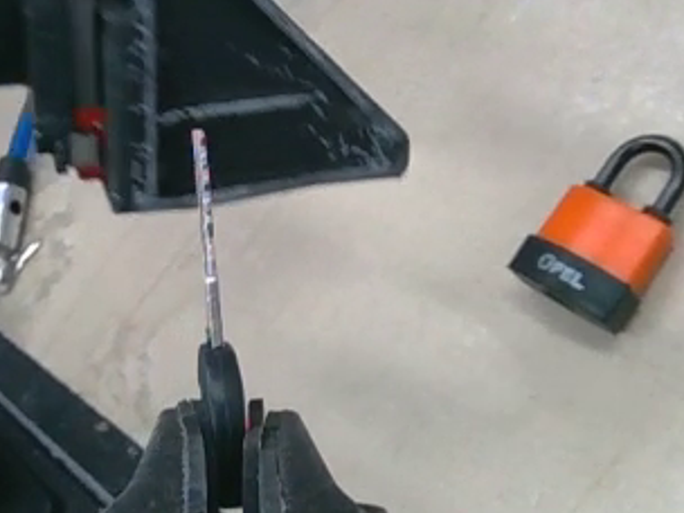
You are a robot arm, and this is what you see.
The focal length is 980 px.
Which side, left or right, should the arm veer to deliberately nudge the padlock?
right
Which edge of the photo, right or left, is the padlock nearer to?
right
